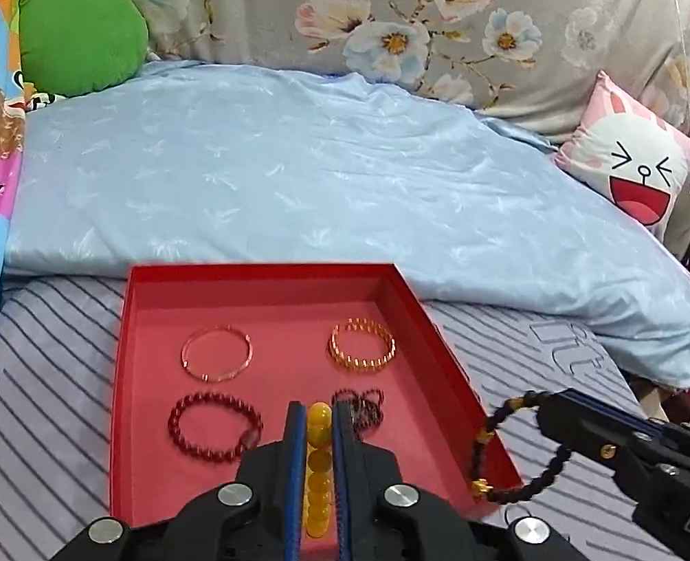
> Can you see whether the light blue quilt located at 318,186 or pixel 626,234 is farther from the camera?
Pixel 626,234, by depth.
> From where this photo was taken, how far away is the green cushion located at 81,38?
Somewhere near 65.5 cm.
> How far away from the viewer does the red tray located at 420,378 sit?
I'd estimate 34.7 cm.
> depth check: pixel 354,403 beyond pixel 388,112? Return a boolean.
False
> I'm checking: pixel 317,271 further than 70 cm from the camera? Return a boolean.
False
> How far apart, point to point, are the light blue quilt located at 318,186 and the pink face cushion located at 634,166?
Estimated: 89.6 cm.
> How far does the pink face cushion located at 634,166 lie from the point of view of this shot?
The pink face cushion located at 634,166 sits about 89.4 cm away.
